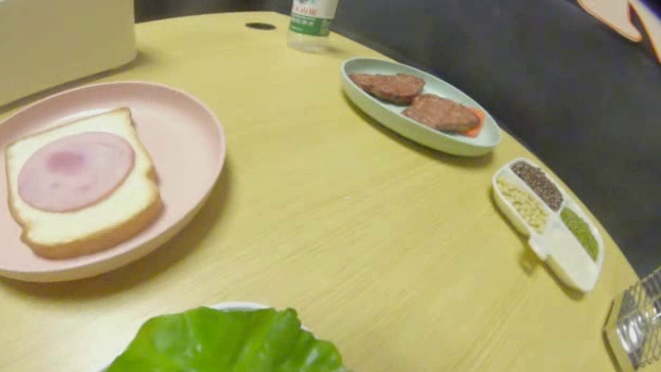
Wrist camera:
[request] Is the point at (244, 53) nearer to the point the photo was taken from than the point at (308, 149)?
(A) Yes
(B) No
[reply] (B) No
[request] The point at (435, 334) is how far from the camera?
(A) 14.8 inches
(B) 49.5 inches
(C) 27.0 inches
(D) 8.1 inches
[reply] (D) 8.1 inches
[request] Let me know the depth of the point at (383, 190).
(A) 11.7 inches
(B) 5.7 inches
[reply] (A) 11.7 inches
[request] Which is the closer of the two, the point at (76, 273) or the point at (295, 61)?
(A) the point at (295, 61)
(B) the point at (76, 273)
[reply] (B) the point at (76, 273)
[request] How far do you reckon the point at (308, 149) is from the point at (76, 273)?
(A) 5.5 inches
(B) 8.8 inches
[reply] (B) 8.8 inches
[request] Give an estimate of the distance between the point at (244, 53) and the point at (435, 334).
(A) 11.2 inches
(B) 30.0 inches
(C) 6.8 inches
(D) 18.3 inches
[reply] (D) 18.3 inches
